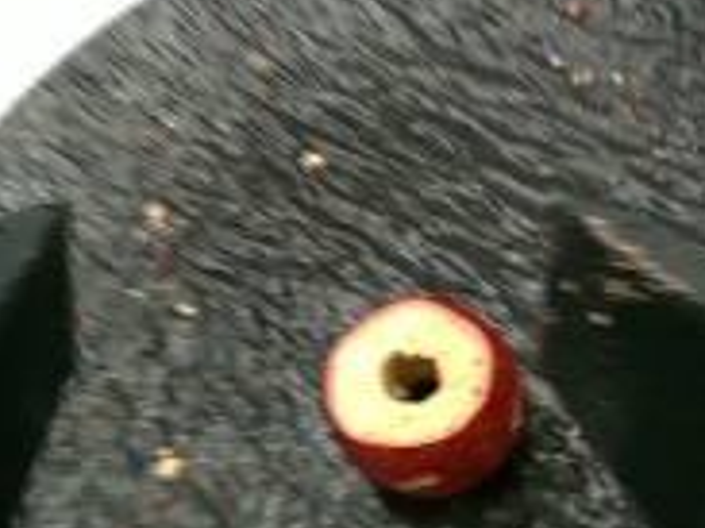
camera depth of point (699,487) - 7.7 cm.
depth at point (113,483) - 15.5 cm.
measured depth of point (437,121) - 18.0 cm.
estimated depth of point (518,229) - 16.1 cm.
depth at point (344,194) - 17.8 cm.
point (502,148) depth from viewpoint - 17.2 cm.
